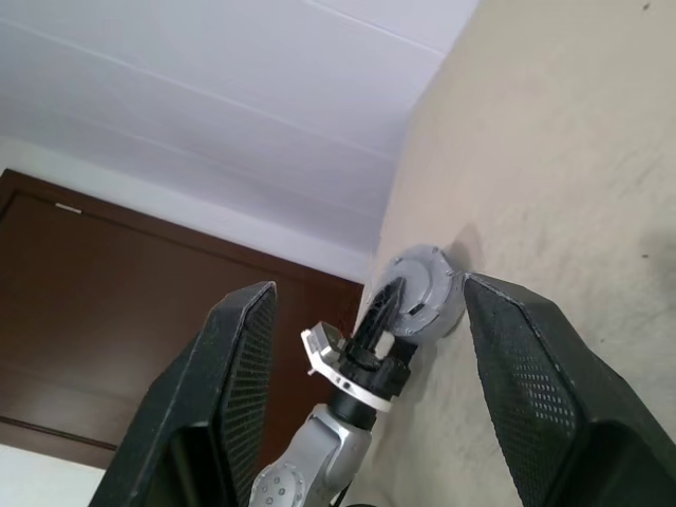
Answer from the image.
### What's the distance from my viewpoint to the point at (658, 136)?
1) 59.7 in
2) 14.9 in
3) 7.4 in
4) 29.8 in
3

### Compute the depth of the point at (599, 232) in camera coordinates.
1) 8.1 in
2) 3.7 in
1

### What's the camera depth reading for the point at (302, 475)?
1) 13.3 in
2) 7.9 in
1

### Distance of the point at (599, 232) relative to the point at (658, 136)?
1) 3.4 in
2) 1.9 in
2

### How much distance separates the camera from the point at (329, 440)?
1) 28.6 in
2) 13.8 in
2

### depth of the point at (640, 335) relative to the point at (170, 367), how much more
1) 3.8 in
2) 6.9 in
1

### What's the camera depth reading for the point at (494, 345)?
1) 5.1 in
2) 2.3 in
3) 1.5 in
4) 3.4 in
4

